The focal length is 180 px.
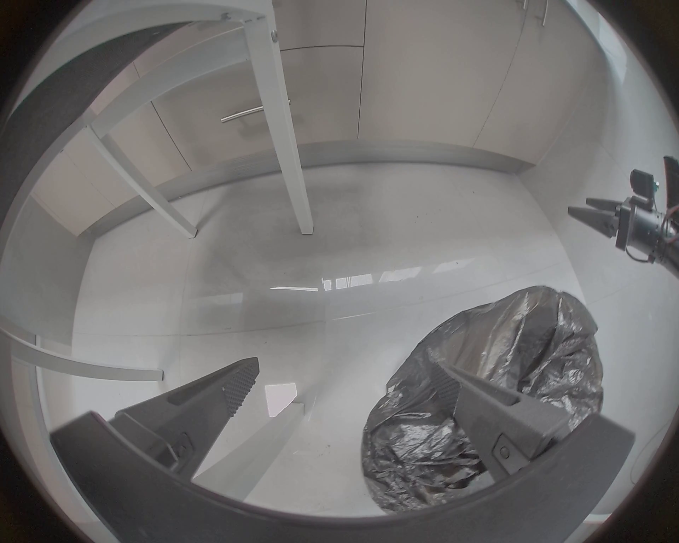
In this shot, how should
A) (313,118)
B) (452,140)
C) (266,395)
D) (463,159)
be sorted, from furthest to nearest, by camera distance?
1. (463,159)
2. (452,140)
3. (313,118)
4. (266,395)

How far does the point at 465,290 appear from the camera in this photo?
1.195ft

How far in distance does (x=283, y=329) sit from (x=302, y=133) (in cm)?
44.3

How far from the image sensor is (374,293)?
1.185 ft

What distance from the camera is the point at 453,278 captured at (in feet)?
1.232

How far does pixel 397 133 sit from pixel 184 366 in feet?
2.461

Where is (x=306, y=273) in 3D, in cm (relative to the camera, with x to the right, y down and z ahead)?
(-6.9, 0.3, 37.7)

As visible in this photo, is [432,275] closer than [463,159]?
Yes

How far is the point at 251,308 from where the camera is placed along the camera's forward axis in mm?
345

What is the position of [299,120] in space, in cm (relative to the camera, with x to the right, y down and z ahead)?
(-9.0, -34.5, 33.6)

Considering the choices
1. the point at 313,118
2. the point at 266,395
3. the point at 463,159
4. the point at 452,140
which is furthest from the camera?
the point at 463,159

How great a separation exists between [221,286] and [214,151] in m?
0.337

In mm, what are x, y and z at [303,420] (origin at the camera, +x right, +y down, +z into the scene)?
(-62, 261, 262)

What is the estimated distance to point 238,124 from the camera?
30.7 cm

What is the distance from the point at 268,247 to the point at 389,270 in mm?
274

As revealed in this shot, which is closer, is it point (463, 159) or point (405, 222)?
point (405, 222)

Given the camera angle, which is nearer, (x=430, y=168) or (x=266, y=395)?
(x=266, y=395)

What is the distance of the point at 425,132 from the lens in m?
0.391

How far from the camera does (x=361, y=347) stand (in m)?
0.318

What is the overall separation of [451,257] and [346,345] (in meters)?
0.315

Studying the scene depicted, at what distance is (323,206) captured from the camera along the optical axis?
1.483 feet

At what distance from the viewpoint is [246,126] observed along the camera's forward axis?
0.316 meters

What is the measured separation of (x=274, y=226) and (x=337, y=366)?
342mm
